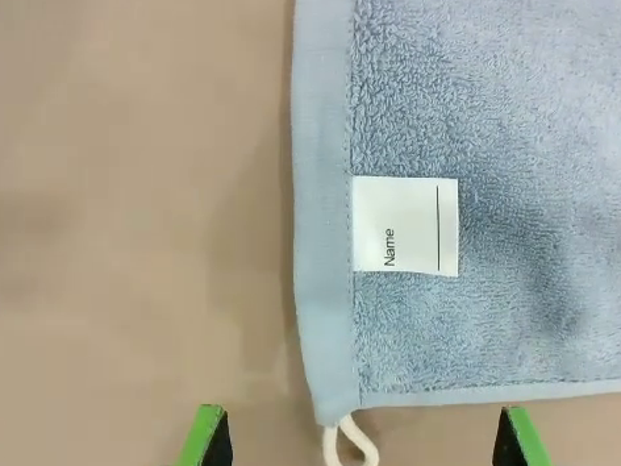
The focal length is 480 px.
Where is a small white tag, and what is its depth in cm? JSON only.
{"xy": [404, 216], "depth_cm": 15.1}
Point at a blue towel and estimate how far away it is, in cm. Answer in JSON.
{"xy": [596, 98], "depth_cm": 14.4}
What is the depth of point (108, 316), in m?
0.15
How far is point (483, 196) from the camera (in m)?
0.15
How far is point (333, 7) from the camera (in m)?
0.13
